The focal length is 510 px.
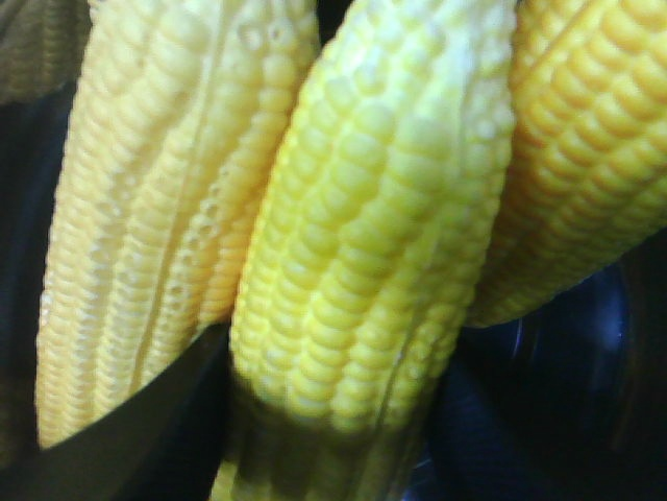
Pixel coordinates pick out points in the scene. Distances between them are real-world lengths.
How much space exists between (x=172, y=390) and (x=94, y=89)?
5.1cm

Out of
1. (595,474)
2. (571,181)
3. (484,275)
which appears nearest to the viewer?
(595,474)

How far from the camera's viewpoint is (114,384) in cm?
10.8

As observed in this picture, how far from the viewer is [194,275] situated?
0.338 ft

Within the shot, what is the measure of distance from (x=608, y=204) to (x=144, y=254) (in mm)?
81

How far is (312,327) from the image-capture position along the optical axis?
8.8 centimetres

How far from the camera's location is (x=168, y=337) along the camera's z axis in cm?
10.5

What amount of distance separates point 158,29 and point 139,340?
5.9 cm

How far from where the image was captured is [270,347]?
90 millimetres

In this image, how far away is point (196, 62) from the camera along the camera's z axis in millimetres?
78

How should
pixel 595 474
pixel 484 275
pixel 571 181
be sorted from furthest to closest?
pixel 484 275, pixel 571 181, pixel 595 474

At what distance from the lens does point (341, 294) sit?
8.6cm

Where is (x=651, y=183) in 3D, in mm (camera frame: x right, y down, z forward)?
(49, -8, 81)

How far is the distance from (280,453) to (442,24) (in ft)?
0.25

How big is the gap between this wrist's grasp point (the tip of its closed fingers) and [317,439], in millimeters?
31

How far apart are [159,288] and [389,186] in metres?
0.05

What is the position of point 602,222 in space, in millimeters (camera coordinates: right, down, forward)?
(46, -2, 90)

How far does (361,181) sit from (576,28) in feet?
0.13

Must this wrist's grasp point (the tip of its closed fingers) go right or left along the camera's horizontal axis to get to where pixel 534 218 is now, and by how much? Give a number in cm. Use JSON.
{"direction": "right", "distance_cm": 3.6}

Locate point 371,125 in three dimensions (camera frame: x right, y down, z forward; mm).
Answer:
(5, -16, 74)

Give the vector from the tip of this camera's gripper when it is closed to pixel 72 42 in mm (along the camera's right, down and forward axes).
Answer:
(-75, -85, 28)

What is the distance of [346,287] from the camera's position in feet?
0.28

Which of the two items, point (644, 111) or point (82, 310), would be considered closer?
point (644, 111)

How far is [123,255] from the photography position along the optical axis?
9.5 centimetres

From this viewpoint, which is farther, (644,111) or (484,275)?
(484,275)

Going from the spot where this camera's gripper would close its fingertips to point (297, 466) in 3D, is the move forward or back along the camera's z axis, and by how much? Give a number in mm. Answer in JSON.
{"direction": "back", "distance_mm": 28}

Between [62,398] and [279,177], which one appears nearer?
[279,177]
